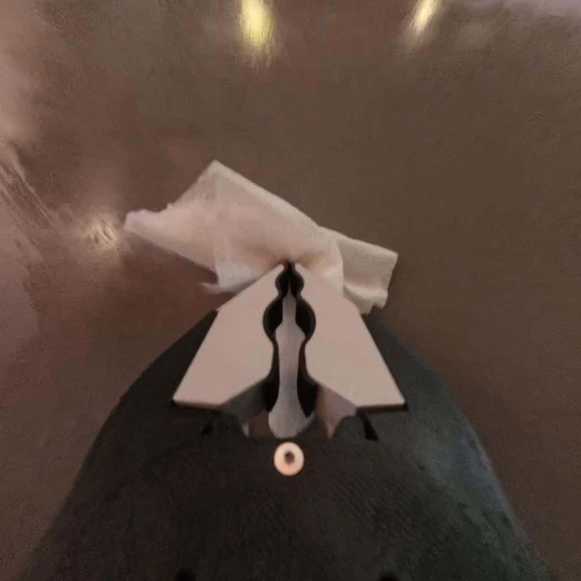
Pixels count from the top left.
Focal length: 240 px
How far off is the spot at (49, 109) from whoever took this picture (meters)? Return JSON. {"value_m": 0.184}
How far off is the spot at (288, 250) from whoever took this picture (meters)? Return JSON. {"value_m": 0.133}
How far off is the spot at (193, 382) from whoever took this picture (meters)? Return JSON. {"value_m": 0.069}
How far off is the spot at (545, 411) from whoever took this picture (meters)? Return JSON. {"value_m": 0.145}
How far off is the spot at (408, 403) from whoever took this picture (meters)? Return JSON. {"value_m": 0.064}
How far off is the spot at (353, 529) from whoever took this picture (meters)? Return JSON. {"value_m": 0.041}
